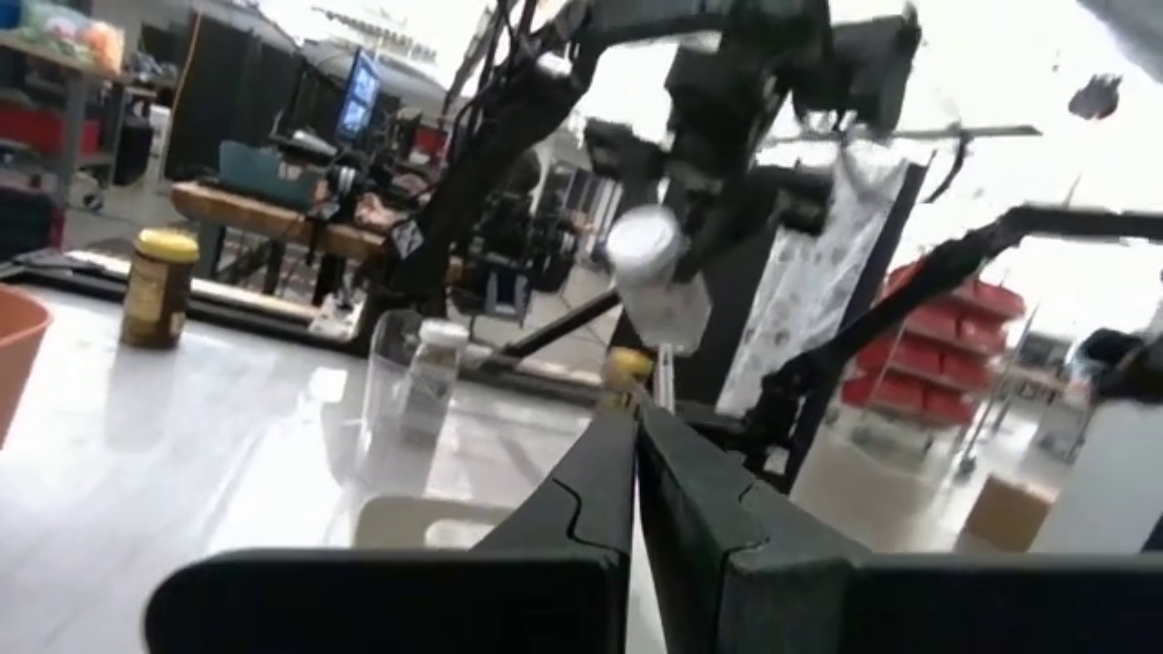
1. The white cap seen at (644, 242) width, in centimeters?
around 5.0 cm
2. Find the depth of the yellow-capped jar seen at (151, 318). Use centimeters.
around 54.9 cm
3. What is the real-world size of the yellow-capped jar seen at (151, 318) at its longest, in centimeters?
around 11.3 cm
